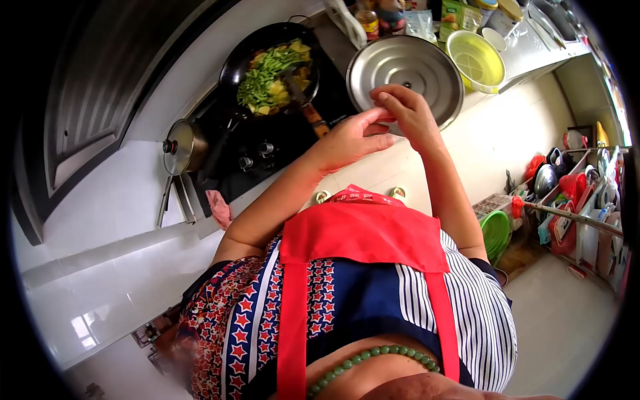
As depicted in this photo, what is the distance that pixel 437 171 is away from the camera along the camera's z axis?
276 mm

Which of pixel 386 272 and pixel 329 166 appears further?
pixel 329 166

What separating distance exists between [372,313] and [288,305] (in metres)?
0.07

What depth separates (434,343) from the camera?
0.12 metres

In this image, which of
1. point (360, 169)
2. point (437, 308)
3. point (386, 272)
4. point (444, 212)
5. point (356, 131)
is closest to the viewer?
point (437, 308)

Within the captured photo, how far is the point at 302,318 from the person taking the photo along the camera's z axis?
0.501ft

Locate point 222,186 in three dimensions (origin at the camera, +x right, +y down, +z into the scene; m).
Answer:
(-0.515, -0.063, 0.939)

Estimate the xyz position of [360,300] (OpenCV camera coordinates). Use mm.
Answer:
(30, 87, 159)

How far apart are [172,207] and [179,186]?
0.13 m

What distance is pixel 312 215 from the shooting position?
283mm

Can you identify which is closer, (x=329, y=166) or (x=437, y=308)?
(x=437, y=308)

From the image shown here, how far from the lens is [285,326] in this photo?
14.7 centimetres

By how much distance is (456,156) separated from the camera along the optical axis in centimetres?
121.9

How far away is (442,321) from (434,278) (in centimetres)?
5.3

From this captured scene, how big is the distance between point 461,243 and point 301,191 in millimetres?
293

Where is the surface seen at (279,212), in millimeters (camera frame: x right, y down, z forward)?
(-68, 20, 304)

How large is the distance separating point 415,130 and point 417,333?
0.812ft

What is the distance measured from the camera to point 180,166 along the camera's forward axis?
0.58 m

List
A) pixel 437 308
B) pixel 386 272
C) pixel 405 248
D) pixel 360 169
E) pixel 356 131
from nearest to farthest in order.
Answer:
pixel 437 308, pixel 386 272, pixel 405 248, pixel 356 131, pixel 360 169

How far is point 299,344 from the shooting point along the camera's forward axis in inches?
5.17

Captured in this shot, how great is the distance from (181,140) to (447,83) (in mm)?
841

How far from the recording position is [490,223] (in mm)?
990

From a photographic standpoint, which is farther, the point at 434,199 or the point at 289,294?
the point at 434,199
